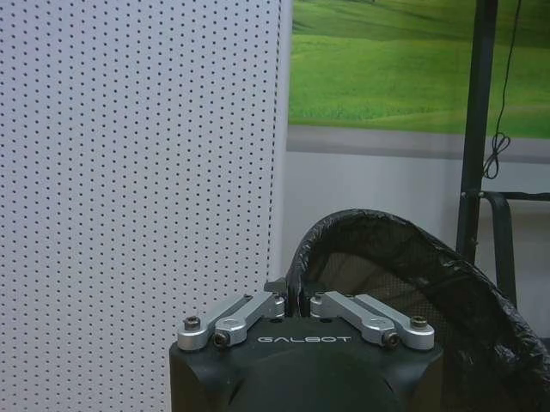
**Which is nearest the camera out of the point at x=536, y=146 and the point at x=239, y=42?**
The point at x=239, y=42

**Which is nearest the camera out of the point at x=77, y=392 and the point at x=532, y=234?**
The point at x=77, y=392

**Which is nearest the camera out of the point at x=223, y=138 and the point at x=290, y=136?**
The point at x=223, y=138

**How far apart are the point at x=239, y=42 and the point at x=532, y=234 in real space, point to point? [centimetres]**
119.5 cm

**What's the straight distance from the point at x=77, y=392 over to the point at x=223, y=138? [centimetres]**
49.7 cm

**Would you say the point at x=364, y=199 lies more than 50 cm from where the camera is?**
Yes

